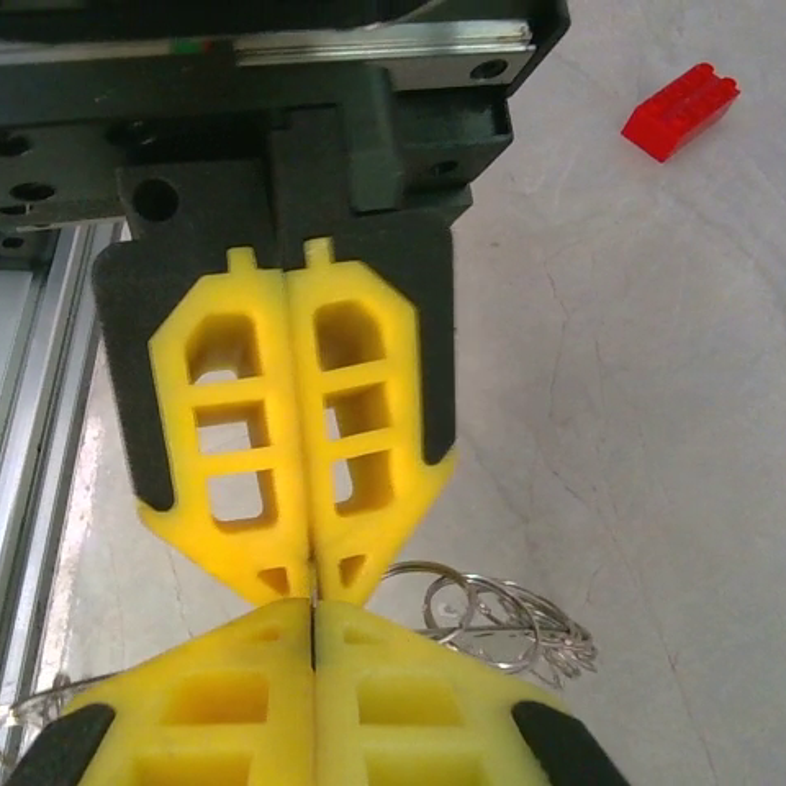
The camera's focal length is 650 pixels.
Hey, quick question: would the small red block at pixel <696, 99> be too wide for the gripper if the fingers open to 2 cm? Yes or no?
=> Yes
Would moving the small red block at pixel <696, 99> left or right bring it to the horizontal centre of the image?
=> left
